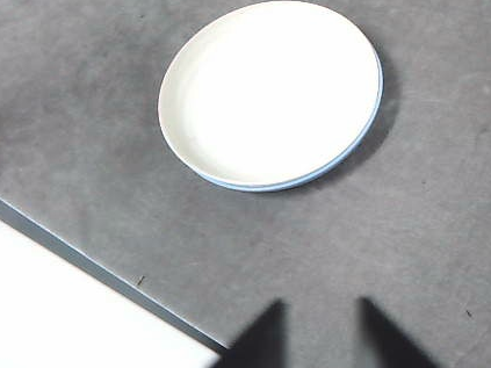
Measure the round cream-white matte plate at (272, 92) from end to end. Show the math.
Real size ≈ 19.6 cm
Edges: (195, 170), (346, 19)
Size in pixels = √((346 − 195)² + (170 − 19)²) = 214 px
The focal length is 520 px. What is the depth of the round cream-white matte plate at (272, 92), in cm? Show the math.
Distance from the camera = focal length × real size / size in pixels = 520 × 19.6 / 214 = 47.6 cm
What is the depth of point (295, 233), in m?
0.433
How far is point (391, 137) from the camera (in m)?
0.452
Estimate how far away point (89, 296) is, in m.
0.450
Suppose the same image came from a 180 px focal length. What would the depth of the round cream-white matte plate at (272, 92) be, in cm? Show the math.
Distance from the camera = focal length × real size / size in pixels = 180 × 19.6 / 214 = 16.5 cm
